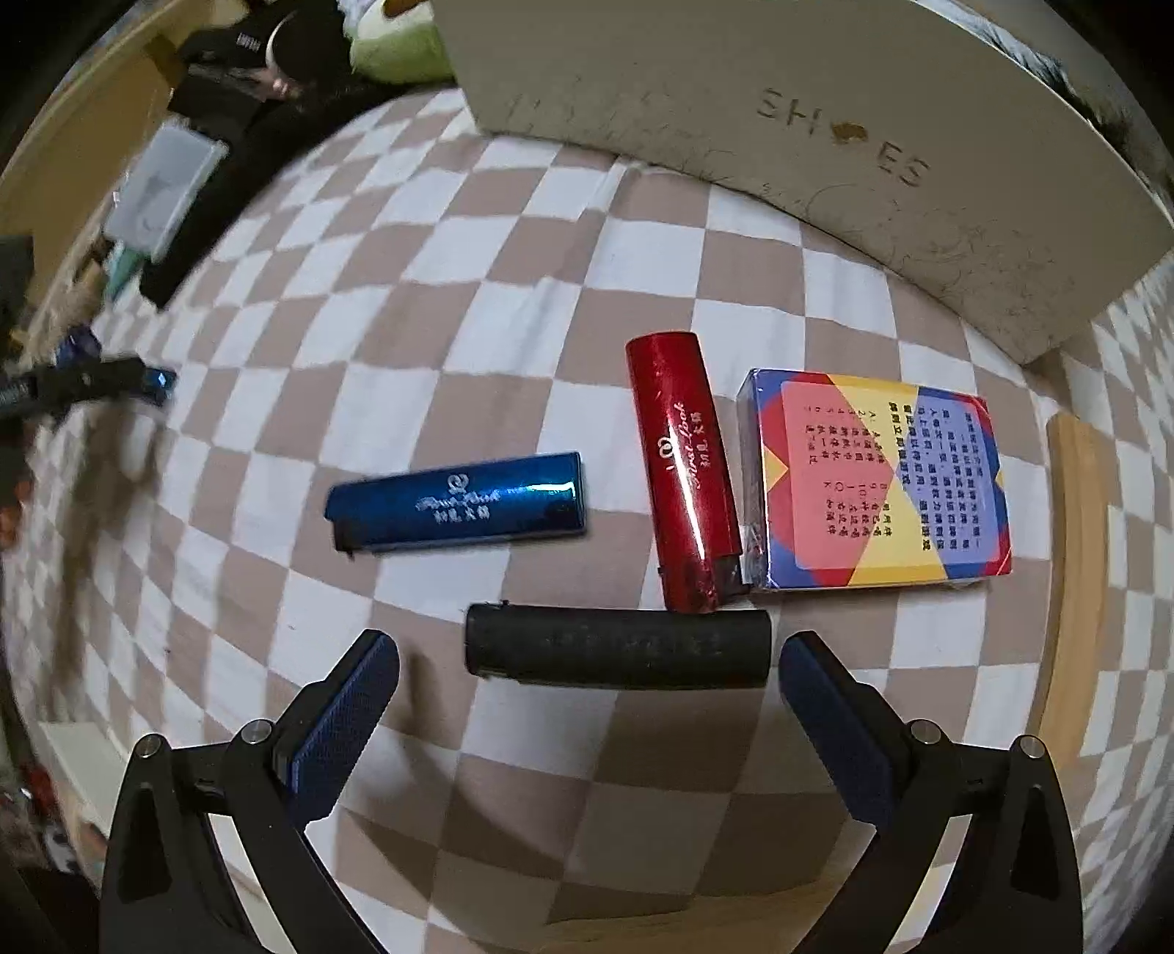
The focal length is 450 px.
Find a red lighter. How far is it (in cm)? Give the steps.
Position in the image: (687, 470)
Edges: (646, 477), (726, 465)
Size in the image = sqrt((726 - 646)^2 + (477 - 465)^2) = 81 px
Real size: about 2.2 cm
Depth = focal length * real size / size in the image = 450 * 2.2 / 81 = 12.2 cm
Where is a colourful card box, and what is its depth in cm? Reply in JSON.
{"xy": [877, 485], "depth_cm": 10.2}
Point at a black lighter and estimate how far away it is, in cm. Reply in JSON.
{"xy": [618, 655], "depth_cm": 10.8}
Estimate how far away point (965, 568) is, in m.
0.094
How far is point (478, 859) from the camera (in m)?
0.105
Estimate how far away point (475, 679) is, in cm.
11.8
